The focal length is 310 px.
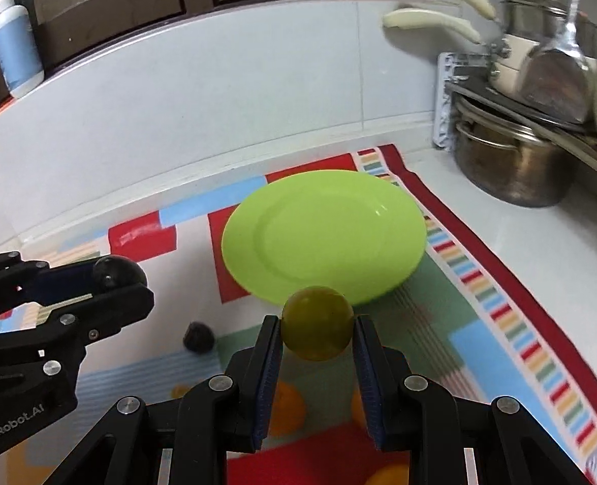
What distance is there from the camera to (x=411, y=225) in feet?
1.05

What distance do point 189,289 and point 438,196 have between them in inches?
12.85

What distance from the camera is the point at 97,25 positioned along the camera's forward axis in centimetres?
28.8

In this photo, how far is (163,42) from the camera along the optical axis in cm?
29.2

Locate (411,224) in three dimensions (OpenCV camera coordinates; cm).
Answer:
(12.1, -1.9, 32.1)

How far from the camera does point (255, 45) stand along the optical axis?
328 millimetres

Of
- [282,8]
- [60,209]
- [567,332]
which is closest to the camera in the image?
[567,332]

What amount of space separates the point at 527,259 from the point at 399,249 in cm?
15.5

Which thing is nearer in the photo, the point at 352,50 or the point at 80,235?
the point at 352,50

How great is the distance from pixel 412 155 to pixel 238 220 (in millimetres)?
294

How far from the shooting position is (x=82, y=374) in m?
0.25

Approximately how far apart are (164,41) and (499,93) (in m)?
0.42

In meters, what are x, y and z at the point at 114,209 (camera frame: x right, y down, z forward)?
(-0.263, -0.046, 0.391)

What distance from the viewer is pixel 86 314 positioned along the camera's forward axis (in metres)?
0.10

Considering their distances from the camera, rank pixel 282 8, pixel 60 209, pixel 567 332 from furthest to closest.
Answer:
1. pixel 60 209
2. pixel 282 8
3. pixel 567 332

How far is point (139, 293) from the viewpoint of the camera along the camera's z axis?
136mm

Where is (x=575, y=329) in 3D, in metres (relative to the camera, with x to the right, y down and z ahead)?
(0.268, 0.087, 0.207)

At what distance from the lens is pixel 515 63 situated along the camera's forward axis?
26.4 cm

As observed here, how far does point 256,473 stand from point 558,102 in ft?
1.51

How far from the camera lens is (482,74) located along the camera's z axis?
1.206 ft

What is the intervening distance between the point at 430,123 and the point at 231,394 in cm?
50.6

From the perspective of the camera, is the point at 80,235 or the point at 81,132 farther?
the point at 80,235

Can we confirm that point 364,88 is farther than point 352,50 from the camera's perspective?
Yes
